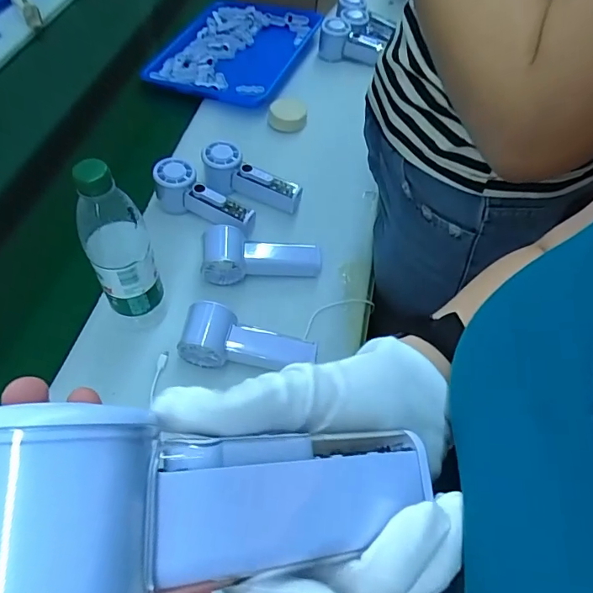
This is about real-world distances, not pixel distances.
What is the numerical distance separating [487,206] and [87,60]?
137.4 centimetres

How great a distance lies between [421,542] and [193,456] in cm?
7.7

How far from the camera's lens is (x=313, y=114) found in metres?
0.857

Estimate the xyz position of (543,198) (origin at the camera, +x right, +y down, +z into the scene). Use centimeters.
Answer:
(21.7, -8.6, 43.2)

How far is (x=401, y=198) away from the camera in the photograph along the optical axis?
0.514 metres

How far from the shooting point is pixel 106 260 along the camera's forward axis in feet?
1.539

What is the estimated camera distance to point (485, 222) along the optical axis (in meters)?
0.454

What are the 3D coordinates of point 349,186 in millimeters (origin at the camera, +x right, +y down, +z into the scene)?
(91, -190, 834)

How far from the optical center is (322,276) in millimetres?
637

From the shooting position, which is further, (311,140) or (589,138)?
(311,140)

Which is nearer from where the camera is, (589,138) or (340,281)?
(589,138)

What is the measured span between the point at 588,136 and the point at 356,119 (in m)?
0.617

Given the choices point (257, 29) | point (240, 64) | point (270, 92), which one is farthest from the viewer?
point (257, 29)

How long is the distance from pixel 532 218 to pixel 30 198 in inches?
42.18

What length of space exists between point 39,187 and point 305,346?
0.876m

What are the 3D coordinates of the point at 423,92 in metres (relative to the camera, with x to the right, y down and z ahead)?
(0.116, -0.186, 0.444)

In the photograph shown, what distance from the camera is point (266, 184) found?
0.691 m

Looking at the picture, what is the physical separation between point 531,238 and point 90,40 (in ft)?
4.542

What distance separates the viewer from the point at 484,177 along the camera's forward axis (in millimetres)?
432

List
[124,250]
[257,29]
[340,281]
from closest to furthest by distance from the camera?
1. [124,250]
2. [340,281]
3. [257,29]

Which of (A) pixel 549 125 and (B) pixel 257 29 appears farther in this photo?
(B) pixel 257 29

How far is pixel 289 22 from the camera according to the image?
40.07 inches

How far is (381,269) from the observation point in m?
0.614
